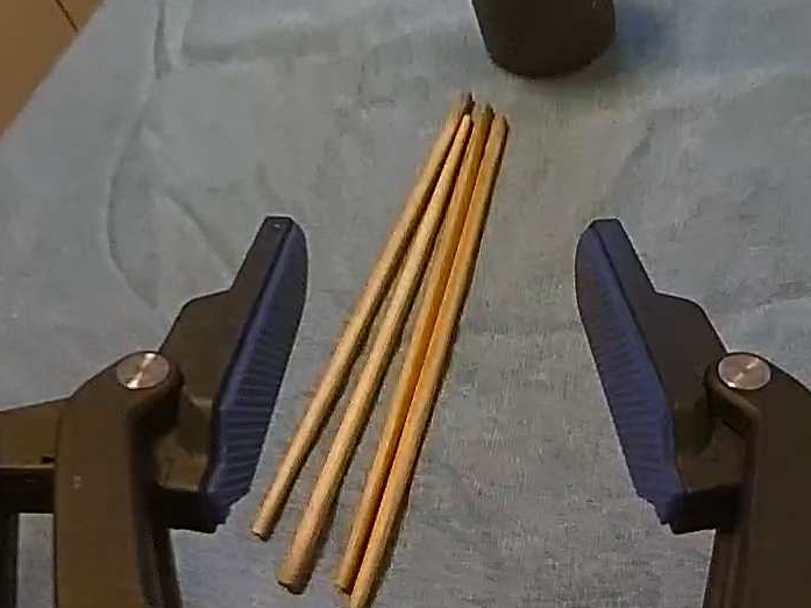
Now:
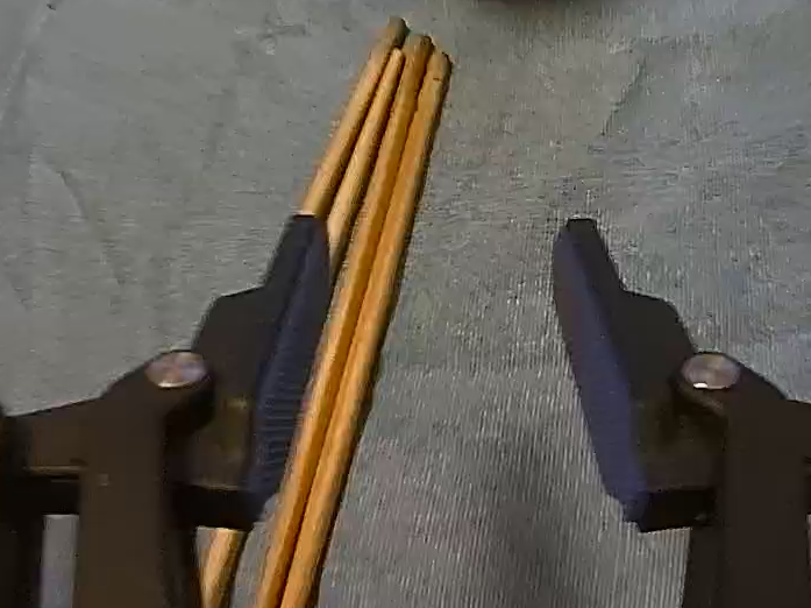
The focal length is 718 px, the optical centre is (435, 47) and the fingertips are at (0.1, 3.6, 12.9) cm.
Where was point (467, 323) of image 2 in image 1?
[521, 304]
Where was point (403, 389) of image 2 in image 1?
[475, 347]
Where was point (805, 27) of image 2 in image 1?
[773, 97]
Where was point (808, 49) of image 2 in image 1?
[774, 112]
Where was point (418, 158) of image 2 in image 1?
[484, 193]
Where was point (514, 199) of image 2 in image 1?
[555, 220]
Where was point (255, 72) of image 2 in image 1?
[351, 131]
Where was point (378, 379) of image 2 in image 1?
[456, 344]
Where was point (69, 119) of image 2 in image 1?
[185, 163]
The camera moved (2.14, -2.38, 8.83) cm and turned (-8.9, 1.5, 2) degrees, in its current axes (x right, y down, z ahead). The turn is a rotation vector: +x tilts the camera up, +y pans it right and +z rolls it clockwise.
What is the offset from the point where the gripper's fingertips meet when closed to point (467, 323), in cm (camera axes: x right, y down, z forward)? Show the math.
Same point in image 1: (521, 304)
Lens distortion: small
Corrected for the turn = (521, 304) rotated by (8.9, -1.5, -2) degrees = (505, 181)
Disparity in y = 181 - 323 = -142 px
Pixels from centre = 181 - 47 = 134 px
Depth = (focal length * move down - pixels from centre * move ahead) / disparity = (718 * (-2.38) - 134 * 8.83) / (-142) = (-1708.84 - 1183.22) / (-142) = -2892.06 / (-142) = 20.4 cm
Right of the camera ≈ 0.9 cm
Down from the camera ≈ 8.2 cm
From the fingertips = (right, down, depth) - fingertips = (0.9, 8.2, 20.4) - (0.1, 3.6, 12.9) = (0.8, 4.6, 7.5) cm
Between the fingers? no
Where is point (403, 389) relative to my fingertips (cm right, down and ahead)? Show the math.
Same point in image 1: (475, 347)
Lens distortion: large, but it mostly cancels out here
Corrected for the turn = (475, 347) rotated by (8.9, -1.5, -2) degrees = (463, 222)
Disparity in y = 222 - 389 = -167 px
Pixels from centre = 222 - 47 = 175 px
Depth = (focal length * move down - pixels from centre * move ahead) / disparity = (718 * (-2.38) - 175 * 8.83) / (-167) = (-1708.84 - 1545.25) / (-167) = -3254.09 / (-167) = 19.5 cm
Right of the camera ≈ -1.0 cm
Down from the camera ≈ 10.1 cm
From the fingertips = (right, down, depth) - fingertips = (-1.0, 10.1, 19.5) - (0.1, 3.6, 12.9) = (-1.1, 6.5, 6.6) cm
Between the fingers? no
